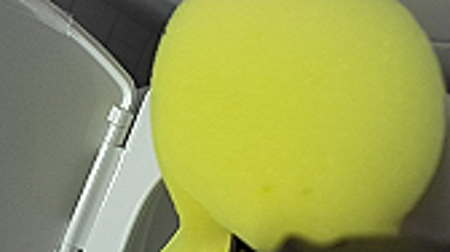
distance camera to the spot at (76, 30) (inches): 9.6
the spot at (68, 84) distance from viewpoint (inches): 10.4
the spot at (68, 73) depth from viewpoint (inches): 10.3
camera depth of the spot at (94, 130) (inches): 11.4
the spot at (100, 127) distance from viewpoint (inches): 11.5
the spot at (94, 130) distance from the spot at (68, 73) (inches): 2.8
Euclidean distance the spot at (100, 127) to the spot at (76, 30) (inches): 4.4
